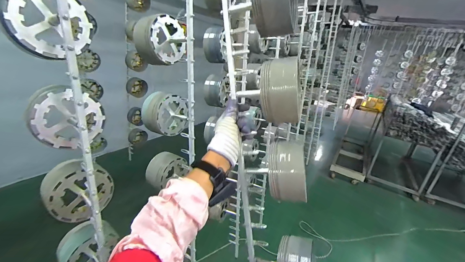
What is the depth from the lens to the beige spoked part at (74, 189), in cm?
52.4
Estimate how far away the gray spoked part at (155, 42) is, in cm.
62.2
